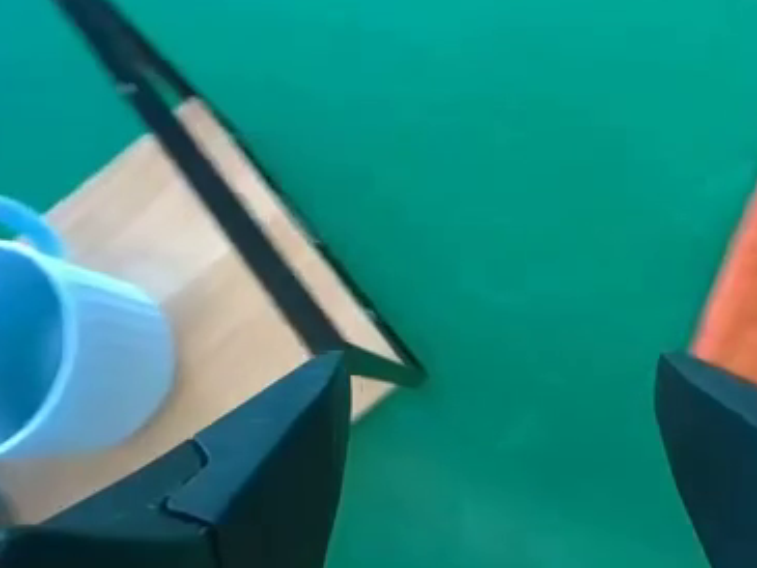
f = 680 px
find the forward offset of the blue mug at 5,355 from the fingertips along the tool axis
(in mm) Leave out the unit. 186
Could you tell me how far to the left or right the blue mug at 5,355 is from the fingers (mm)? Leave out the unit. Count right as positive. -227
